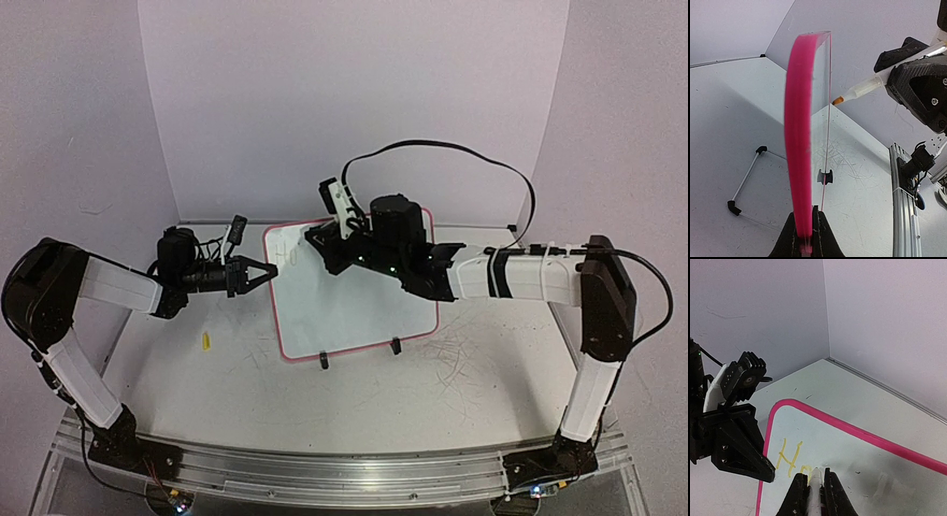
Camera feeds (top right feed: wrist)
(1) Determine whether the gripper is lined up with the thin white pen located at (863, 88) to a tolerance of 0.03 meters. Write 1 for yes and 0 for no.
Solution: 0
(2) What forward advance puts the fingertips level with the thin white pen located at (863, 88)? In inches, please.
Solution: ~1.9 inches
